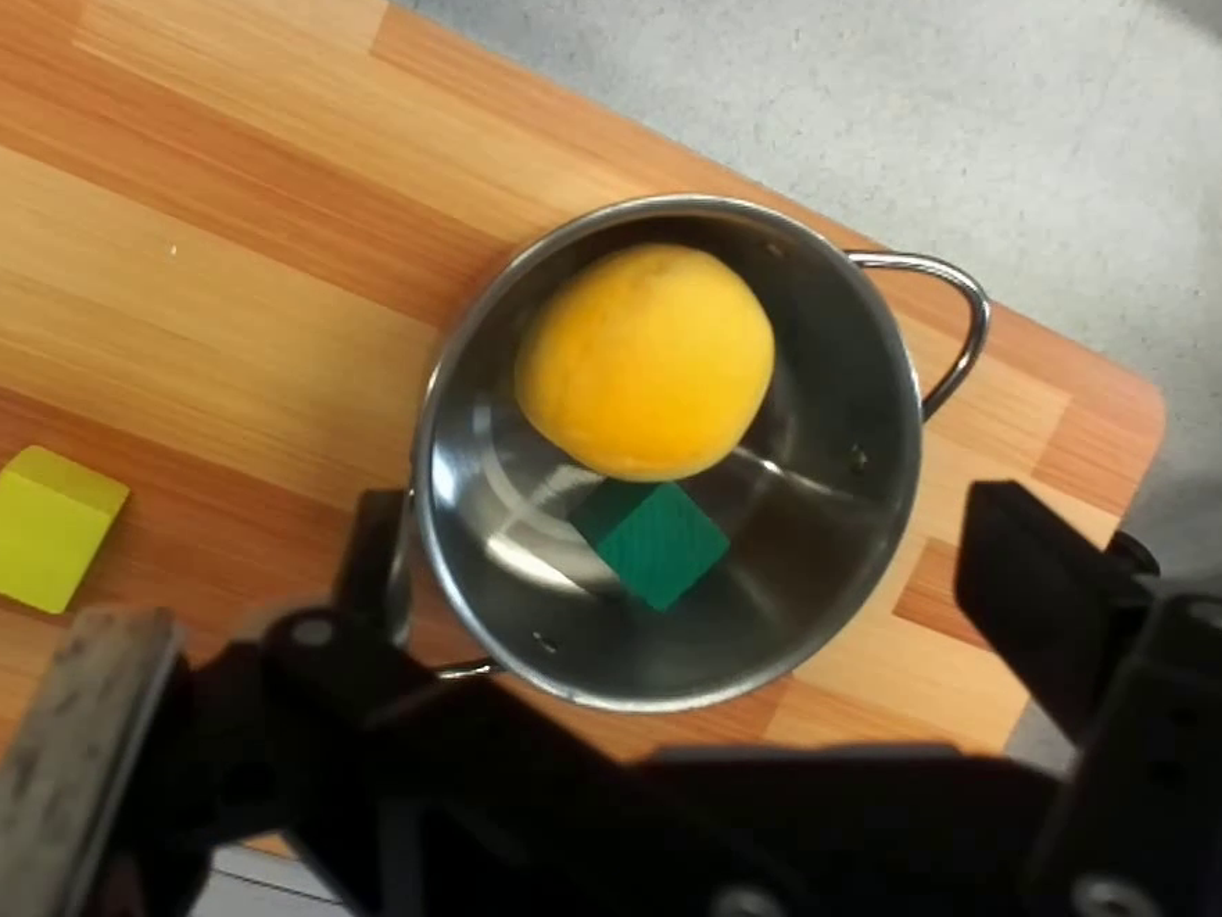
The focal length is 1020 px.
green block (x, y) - column 665, row 548
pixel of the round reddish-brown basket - Round reddish-brown basket not found.
